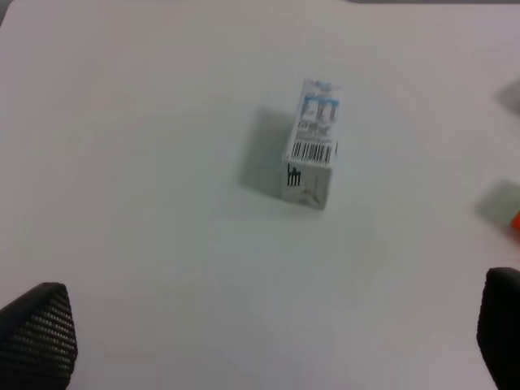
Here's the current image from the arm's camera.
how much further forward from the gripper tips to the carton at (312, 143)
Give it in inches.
roughly 11.6 in
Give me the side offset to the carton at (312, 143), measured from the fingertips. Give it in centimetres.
right: 4.1 cm
